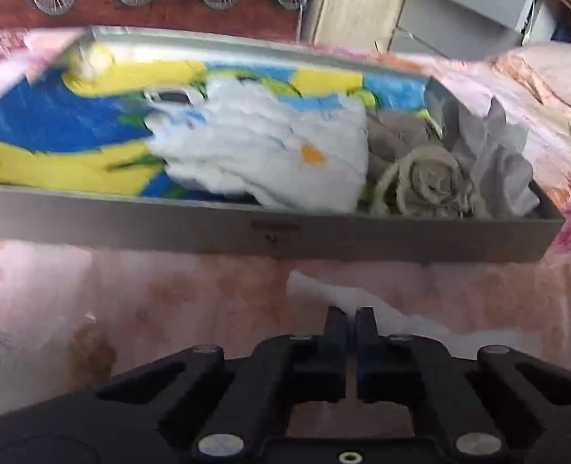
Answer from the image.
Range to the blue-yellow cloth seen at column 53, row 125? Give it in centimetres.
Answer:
25.3 centimetres
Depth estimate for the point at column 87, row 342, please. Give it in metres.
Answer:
0.158 metres
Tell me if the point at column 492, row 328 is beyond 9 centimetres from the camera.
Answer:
yes
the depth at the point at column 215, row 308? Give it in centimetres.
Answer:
18.6 centimetres
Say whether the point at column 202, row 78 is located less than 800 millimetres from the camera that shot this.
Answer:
yes
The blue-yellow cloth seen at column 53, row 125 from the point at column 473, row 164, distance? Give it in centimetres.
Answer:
26.8 centimetres
